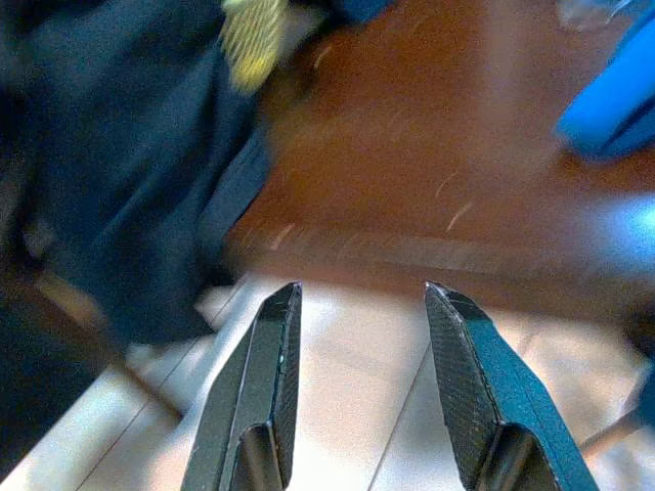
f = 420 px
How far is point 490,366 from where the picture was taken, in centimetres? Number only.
8

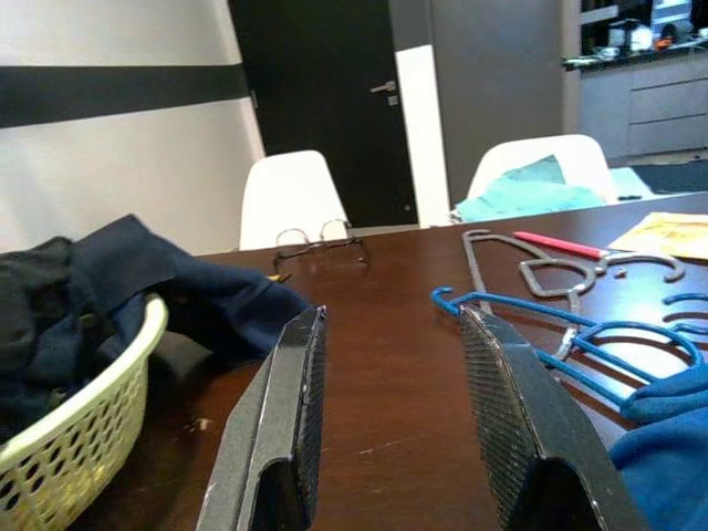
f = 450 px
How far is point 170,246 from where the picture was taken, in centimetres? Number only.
39

